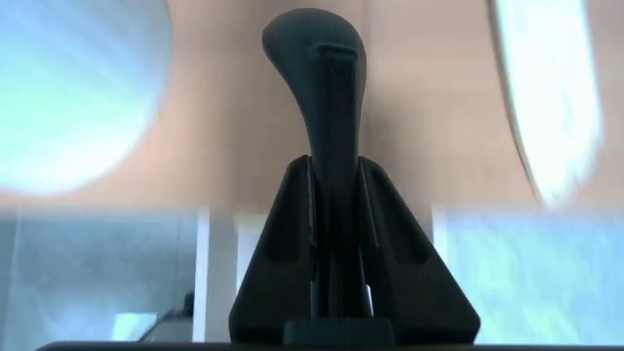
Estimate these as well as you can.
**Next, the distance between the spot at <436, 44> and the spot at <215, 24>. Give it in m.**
0.139 m.

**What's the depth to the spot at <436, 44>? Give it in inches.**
7.4 in.

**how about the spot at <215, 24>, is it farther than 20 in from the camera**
No.

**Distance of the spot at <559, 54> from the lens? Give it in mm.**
177 mm.

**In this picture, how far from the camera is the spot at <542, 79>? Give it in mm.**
176 mm.

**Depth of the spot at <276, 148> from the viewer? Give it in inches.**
7.6 in.

